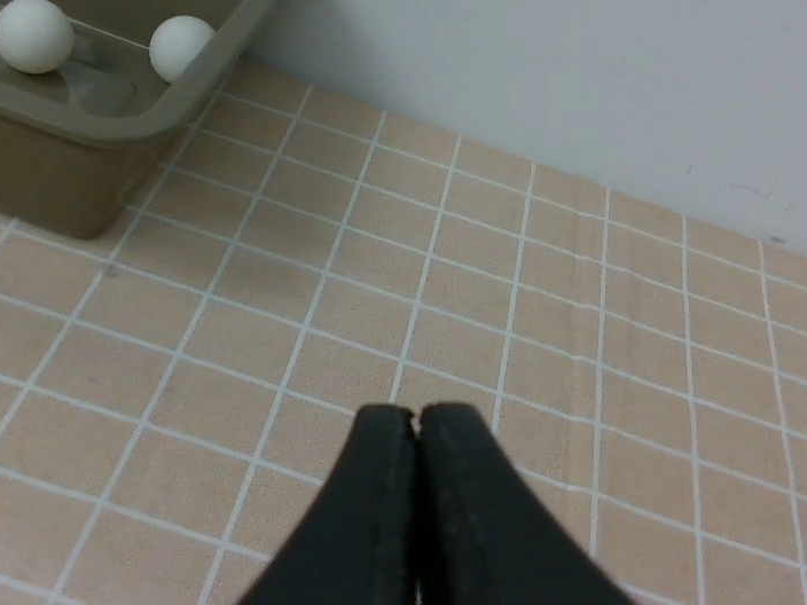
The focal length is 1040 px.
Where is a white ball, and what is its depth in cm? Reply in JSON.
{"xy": [31, 28], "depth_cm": 55.1}
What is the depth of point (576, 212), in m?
0.61
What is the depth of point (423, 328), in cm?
50.7
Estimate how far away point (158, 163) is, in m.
0.55
